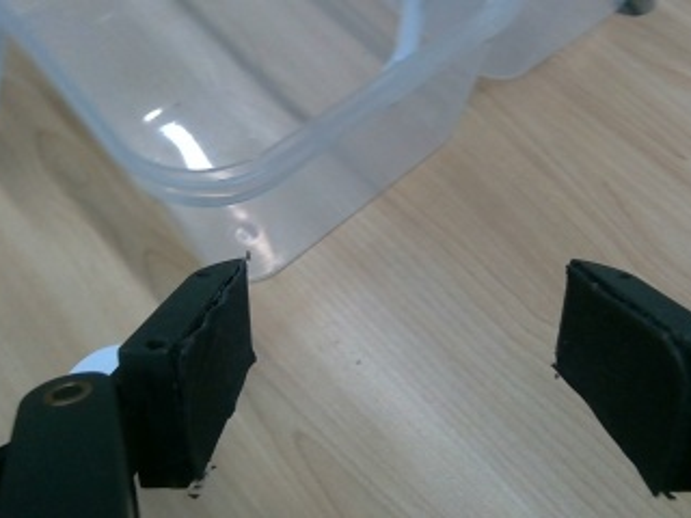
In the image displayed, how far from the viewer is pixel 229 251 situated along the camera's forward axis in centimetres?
24.2

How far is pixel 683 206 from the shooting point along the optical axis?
27.3 centimetres

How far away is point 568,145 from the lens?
28.5cm

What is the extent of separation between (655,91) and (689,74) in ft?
0.12

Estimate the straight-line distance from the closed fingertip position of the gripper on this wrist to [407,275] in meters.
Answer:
0.13

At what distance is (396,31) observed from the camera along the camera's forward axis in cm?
31.3

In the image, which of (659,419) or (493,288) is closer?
(659,419)

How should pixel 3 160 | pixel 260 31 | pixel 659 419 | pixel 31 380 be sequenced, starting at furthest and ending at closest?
pixel 260 31
pixel 3 160
pixel 31 380
pixel 659 419

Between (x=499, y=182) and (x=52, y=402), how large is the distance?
0.25 m

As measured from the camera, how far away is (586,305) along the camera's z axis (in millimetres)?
86

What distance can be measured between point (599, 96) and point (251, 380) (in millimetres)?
282

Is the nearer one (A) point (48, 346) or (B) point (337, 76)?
(A) point (48, 346)

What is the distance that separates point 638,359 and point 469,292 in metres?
0.17

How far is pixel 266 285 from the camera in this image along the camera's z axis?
0.24m

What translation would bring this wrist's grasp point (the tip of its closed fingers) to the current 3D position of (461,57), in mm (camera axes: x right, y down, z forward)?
(32, -85, 68)

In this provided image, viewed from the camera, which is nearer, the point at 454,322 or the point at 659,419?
the point at 659,419

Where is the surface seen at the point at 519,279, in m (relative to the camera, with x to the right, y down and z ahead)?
(0.093, 0.011, 0.247)

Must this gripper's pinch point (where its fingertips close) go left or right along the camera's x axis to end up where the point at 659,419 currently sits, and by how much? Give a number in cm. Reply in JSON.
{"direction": "right", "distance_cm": 3.4}

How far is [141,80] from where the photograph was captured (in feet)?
0.92

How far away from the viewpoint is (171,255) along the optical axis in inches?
9.43

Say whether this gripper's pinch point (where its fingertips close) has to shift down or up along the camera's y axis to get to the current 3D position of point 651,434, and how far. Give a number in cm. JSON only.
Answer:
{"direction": "down", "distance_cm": 2.1}

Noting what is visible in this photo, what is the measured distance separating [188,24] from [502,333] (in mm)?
267

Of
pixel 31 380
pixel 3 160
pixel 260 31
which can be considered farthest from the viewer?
pixel 260 31

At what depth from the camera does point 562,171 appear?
277 mm

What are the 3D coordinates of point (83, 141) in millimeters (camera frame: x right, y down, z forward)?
(-144, -65, 262)

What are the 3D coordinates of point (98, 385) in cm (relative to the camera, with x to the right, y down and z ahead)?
(-3.5, 1.8, 6.8)

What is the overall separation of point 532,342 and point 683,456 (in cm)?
17.3
